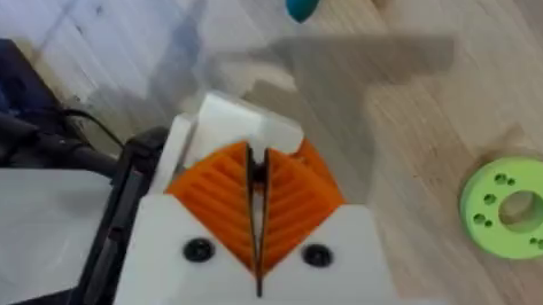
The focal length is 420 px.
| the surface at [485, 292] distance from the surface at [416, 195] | 0.11 meters |
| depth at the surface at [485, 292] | 0.40 meters |
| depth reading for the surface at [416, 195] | 0.39 meters |
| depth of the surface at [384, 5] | 0.36 meters |
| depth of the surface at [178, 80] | 0.38 meters |
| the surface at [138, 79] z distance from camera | 0.38 meters |
